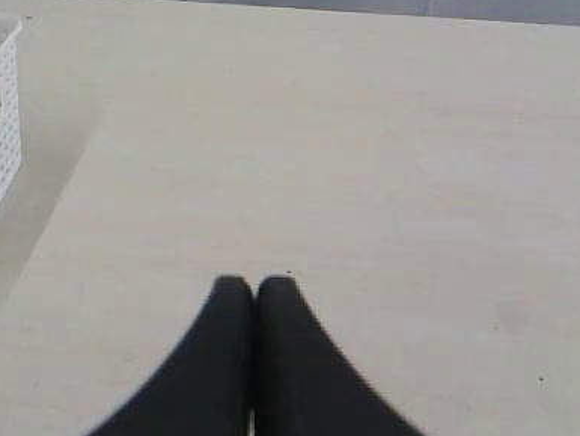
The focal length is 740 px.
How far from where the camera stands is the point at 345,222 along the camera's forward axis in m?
0.425

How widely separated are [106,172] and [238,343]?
1.207ft

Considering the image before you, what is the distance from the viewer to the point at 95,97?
51.1 cm

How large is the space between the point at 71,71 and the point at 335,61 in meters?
0.203

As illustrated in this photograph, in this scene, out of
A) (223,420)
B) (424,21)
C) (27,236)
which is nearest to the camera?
(223,420)

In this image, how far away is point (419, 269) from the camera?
1.311ft

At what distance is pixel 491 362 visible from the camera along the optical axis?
0.355 meters

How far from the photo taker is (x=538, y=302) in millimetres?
388

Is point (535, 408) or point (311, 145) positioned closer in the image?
point (535, 408)

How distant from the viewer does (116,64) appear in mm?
552

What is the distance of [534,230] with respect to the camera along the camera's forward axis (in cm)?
43.3

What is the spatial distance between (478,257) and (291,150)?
0.442ft

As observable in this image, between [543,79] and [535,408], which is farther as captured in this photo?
[543,79]

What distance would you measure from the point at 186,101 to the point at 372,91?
0.453ft

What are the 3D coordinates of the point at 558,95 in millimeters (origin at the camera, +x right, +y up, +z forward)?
(195, 90, 557)

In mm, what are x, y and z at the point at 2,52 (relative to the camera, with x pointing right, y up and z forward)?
(-155, 89, 386)

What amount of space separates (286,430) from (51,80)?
19.55 inches

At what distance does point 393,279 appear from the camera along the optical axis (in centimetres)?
39.2

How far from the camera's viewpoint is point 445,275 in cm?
39.7

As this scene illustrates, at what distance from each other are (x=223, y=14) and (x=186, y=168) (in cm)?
23.5

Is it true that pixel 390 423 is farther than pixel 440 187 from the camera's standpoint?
No

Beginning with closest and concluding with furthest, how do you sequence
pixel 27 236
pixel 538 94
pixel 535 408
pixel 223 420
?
1. pixel 223 420
2. pixel 535 408
3. pixel 27 236
4. pixel 538 94

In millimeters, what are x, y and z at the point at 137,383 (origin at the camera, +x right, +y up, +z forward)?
(-66, -72, 329)
